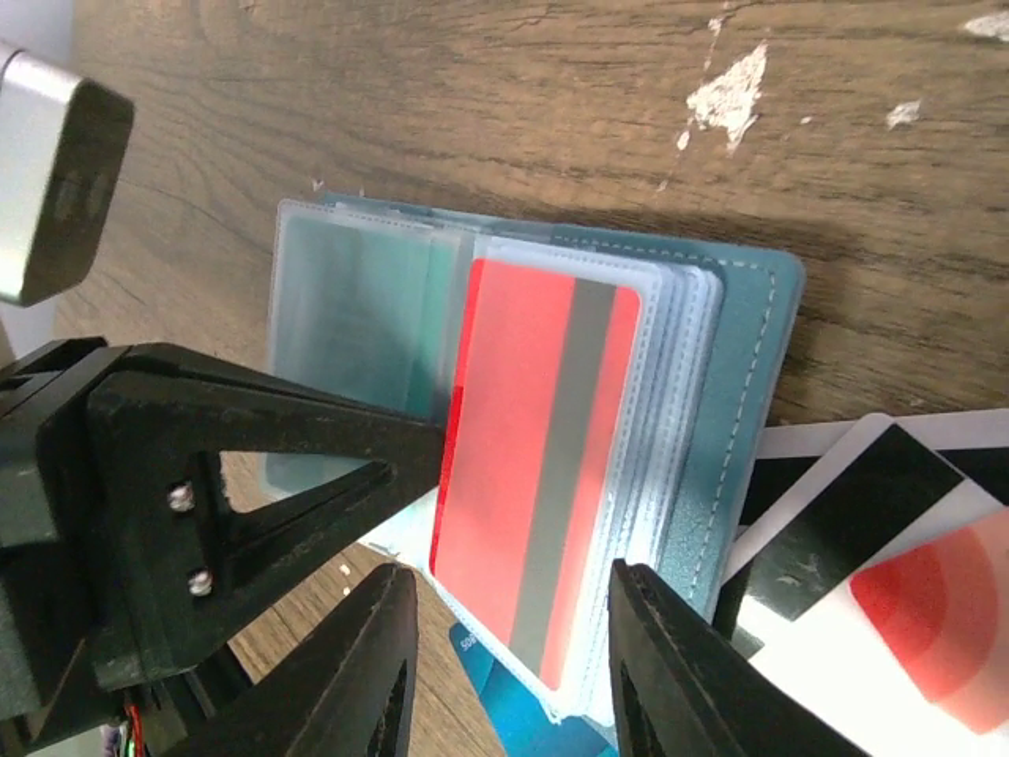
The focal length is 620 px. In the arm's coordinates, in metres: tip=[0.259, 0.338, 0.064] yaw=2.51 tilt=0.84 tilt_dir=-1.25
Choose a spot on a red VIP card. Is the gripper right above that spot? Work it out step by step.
Red VIP card: pixel (547, 338)
Spot straight below the gripper: (621, 559)
Gap right in the image ≈ -0.015 m
Gap up in the image ≈ 0.043 m
Image right, in the arm's axes = (cos(yaw), sin(yaw)) = (cos(2.51), sin(2.51)) = (-0.807, 0.590)
Image up, in the arm's axes = (-sin(yaw), cos(yaw)) = (-0.590, -0.807)
Move = gap right × image right + gap up × image up = -0.015 × (-0.807, 0.590) + 0.043 × (-0.590, -0.807) = (-0.013, -0.044) m
Goal = tip + move = (0.259, 0.338) + (-0.013, -0.044) = (0.246, 0.294) m
Distance to move = √((-0.013)² + (-0.044)²) = 0.046 m
Lined up (within 0.02 m)? 0.046 ≥ 0.02, so no
